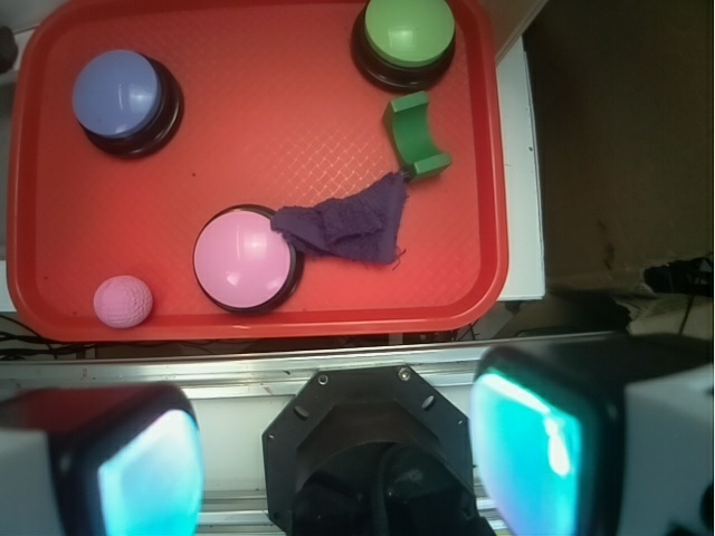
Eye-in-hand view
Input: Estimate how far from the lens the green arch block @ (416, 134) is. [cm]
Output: 31.5 cm from the camera.
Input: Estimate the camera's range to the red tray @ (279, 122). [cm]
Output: Estimated at 32.3 cm.
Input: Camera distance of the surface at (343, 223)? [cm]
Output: Somewhere near 29.8 cm.
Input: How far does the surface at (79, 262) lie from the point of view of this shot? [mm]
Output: The depth is 313 mm.
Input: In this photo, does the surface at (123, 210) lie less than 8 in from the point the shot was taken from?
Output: no
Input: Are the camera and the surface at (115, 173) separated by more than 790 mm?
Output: no
